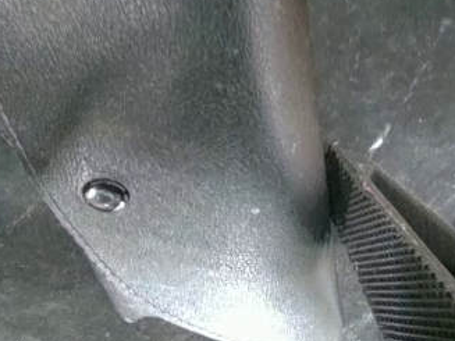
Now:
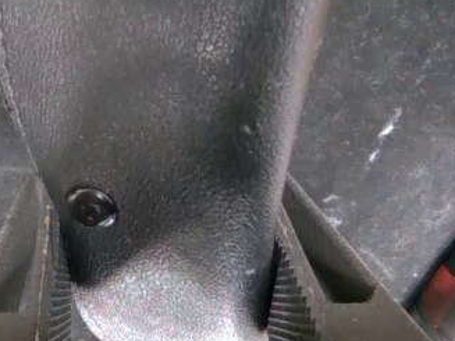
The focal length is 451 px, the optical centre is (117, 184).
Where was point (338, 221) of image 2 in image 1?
hidden
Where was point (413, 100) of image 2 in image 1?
[401, 116]
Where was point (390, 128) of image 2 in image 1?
[380, 142]
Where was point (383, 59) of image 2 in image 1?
[372, 78]
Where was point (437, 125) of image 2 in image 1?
[423, 139]
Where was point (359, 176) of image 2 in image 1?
hidden
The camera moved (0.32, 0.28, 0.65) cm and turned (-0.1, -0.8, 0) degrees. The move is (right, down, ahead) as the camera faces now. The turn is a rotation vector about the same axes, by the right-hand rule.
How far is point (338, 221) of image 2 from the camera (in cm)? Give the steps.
Match in image 1: hidden, so can't triangulate
Depth by eye ≈ 15.0 cm
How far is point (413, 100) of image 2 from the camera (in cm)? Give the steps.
Match in image 1: (401, 116)
Lens distortion: small
With the camera's turn undone = (401, 116) rotated by (0.1, 0.8, 0) degrees = (410, 115)
Shift in y = 115 - 100 = 15 px
Pixels from centre = 115 - 184 = -69 px
Depth = (focal length × move down - pixels from centre × move ahead) / shift = (451 × 0.28 - (-69) × 0.65) / 15 = (126.28 - (-44.85)) / 15 = 171.13 / 15 = 11.4 cm
